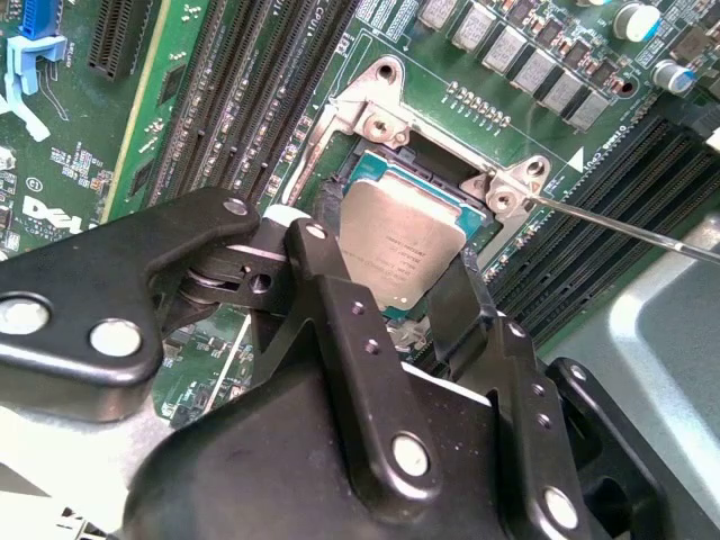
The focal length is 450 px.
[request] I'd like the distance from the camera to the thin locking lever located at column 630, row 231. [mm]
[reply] Depth: 108 millimeters.
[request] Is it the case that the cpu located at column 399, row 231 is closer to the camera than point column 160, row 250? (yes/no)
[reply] no
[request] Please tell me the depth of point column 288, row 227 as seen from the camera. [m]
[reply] Depth: 0.111 meters.
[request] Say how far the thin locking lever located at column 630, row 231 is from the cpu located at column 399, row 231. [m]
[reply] It's about 0.065 meters.
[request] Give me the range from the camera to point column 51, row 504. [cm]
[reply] 22.0 centimeters or so.
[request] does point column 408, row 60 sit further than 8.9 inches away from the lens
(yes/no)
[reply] no
